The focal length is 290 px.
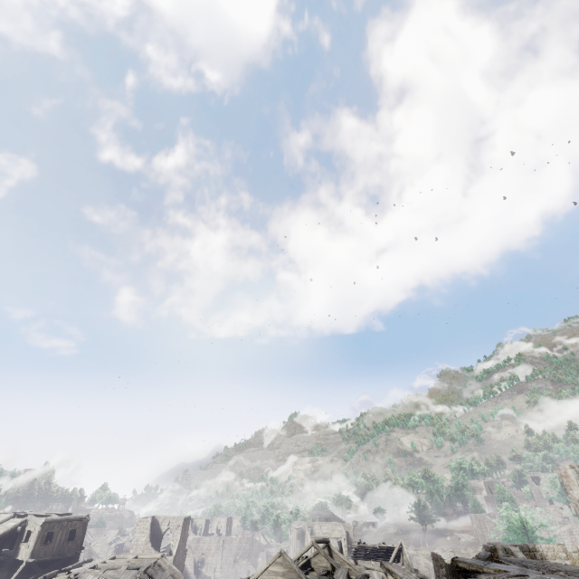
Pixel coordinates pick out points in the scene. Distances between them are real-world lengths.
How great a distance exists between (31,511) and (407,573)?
47816 millimetres

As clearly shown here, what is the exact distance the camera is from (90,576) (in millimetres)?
22750

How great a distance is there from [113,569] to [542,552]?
121 feet

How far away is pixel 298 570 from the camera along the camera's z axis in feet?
87.7

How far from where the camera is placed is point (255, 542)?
70.1 m

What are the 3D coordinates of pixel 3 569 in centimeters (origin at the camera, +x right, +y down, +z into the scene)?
(-2672, 2613, 2702)

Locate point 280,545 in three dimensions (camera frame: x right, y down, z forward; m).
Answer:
(-2.25, 60.63, 68.44)

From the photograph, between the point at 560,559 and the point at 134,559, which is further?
the point at 134,559

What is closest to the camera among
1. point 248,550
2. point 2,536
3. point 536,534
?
point 2,536

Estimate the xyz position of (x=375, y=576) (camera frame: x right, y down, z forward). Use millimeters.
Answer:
(11639, 38695, 39000)

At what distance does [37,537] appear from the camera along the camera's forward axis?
27.6 m

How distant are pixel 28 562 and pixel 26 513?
25.7ft

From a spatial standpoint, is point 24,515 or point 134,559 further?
point 24,515

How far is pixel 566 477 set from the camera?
2825cm

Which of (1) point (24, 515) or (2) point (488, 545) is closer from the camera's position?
(2) point (488, 545)

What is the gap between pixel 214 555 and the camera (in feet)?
224

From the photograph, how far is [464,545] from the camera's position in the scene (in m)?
73.9

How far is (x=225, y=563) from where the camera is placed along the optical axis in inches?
2657

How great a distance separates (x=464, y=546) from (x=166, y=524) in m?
68.6

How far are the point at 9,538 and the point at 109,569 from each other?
681 inches

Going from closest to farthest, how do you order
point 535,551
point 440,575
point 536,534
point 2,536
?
point 440,575, point 535,551, point 2,536, point 536,534

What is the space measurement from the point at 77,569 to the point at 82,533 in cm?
1001

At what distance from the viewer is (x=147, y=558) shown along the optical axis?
29.4m
